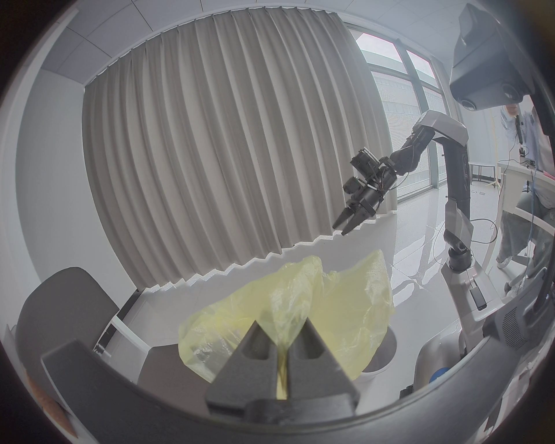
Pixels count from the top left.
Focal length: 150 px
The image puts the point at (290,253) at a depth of 1.51 m.
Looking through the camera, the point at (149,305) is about 1.15 m away.
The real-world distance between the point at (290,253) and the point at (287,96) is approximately 1.53 m.
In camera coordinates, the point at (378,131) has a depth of 1.22 m.
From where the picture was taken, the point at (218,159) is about 1.24 m away.
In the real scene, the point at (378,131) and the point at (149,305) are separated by 3.02 m, point to point.
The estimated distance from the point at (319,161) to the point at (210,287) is 1.58 m.
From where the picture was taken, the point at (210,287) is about 1.31 m away.
